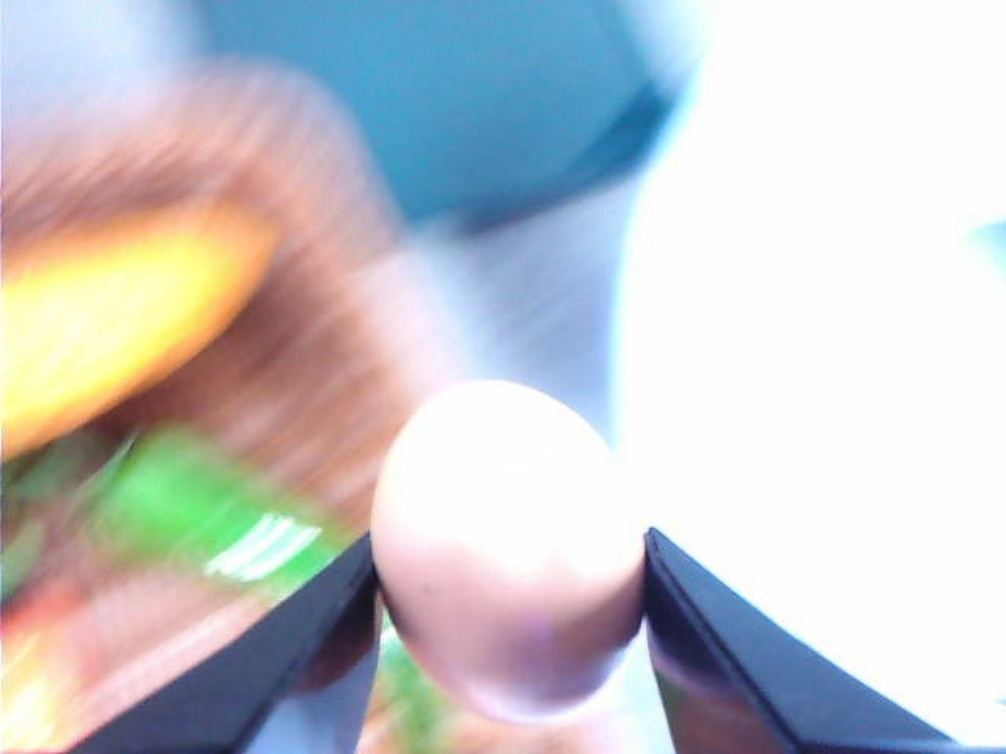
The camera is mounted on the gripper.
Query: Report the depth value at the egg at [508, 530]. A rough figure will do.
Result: 4 inches.
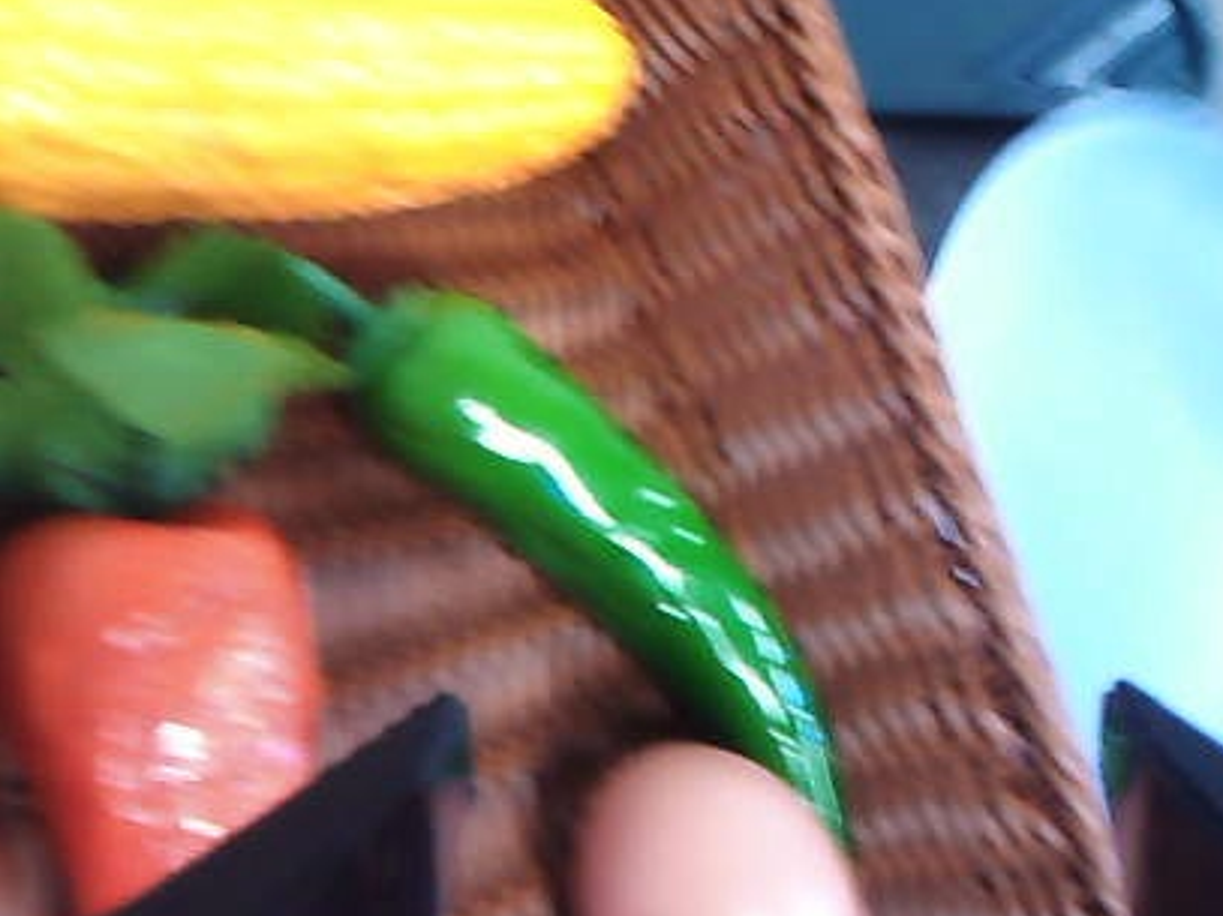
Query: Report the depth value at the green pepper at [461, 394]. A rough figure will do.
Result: 9 inches.
